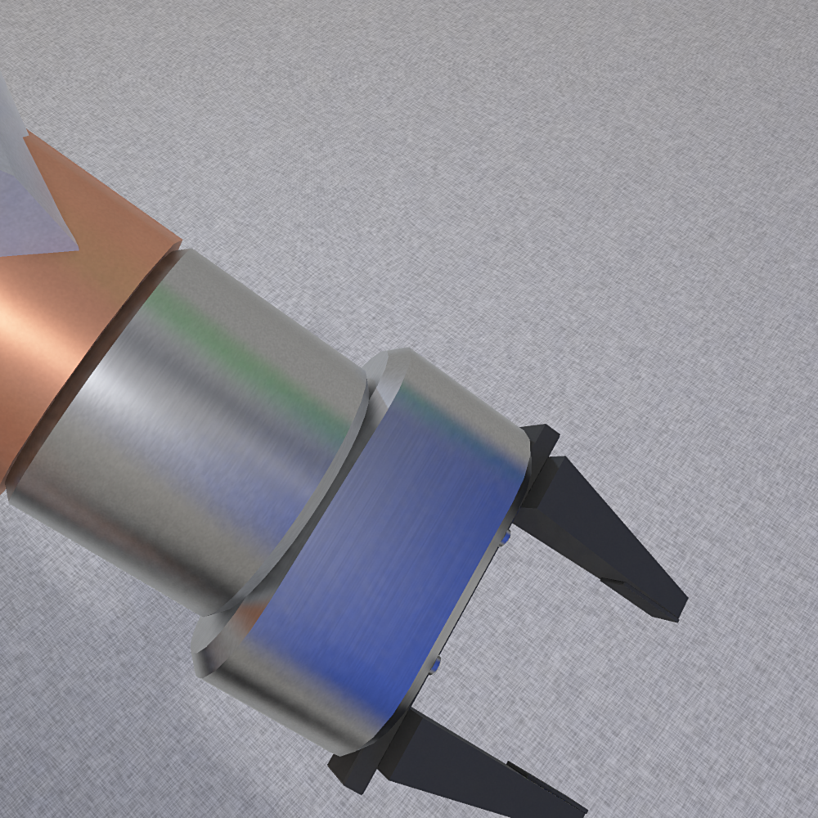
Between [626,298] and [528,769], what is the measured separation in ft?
2.210

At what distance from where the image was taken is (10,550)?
3.500 ft

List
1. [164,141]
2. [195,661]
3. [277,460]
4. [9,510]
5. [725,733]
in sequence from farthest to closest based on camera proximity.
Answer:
[164,141], [9,510], [725,733], [195,661], [277,460]

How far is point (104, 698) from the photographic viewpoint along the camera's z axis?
0.969 meters

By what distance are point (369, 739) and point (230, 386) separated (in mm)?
85

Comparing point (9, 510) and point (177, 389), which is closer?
point (177, 389)

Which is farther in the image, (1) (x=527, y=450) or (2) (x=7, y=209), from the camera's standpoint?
(1) (x=527, y=450)

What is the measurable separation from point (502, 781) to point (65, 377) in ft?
0.455

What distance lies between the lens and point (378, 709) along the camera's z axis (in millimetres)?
191

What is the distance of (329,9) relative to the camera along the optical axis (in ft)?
5.480

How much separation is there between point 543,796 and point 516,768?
10 millimetres

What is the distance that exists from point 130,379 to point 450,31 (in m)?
1.626

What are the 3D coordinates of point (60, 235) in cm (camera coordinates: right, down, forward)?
(-6.5, -3.2, 16.3)

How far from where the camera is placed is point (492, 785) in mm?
211

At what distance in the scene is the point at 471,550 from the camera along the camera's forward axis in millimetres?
200

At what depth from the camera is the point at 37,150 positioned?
0.580 feet

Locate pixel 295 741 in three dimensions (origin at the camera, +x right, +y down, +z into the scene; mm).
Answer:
(-123, 360, 942)

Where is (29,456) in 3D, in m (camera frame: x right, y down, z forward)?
(-0.074, 0.009, 0.169)

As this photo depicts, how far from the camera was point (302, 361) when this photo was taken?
186 millimetres

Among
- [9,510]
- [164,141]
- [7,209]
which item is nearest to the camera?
[7,209]

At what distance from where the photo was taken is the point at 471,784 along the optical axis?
0.208 metres

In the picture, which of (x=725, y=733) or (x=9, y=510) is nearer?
(x=725, y=733)

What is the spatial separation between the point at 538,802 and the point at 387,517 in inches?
3.38
